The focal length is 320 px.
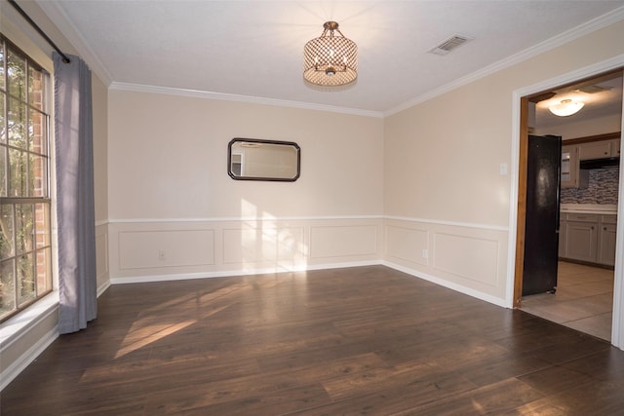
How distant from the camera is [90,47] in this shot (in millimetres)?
3098

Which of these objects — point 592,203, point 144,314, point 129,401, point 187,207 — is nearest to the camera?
point 129,401

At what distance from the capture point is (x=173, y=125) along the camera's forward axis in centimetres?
433

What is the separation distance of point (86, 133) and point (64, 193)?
0.60 metres

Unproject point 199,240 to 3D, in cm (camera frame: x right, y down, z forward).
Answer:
(-156, 45, 449)

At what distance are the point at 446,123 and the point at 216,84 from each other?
9.72ft

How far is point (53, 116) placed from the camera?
8.67 feet

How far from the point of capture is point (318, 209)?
511cm

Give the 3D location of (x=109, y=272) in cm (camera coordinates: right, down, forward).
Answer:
(-256, 81, 410)

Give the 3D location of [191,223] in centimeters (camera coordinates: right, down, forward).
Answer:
(-165, 21, 445)

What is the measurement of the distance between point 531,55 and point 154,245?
481 cm

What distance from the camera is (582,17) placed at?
255cm

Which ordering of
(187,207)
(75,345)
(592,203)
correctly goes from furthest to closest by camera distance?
(592,203) > (187,207) > (75,345)

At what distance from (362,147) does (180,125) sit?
2772 millimetres

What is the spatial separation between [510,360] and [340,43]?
2.61 m

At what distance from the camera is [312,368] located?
7.16 feet

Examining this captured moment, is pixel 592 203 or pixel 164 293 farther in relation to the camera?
pixel 592 203

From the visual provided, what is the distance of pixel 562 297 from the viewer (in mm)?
3738

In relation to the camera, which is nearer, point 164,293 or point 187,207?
point 164,293

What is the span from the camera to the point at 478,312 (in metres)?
3.26

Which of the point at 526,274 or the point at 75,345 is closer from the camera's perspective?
the point at 75,345

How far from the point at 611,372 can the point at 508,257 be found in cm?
137

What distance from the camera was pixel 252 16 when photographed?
8.39 feet
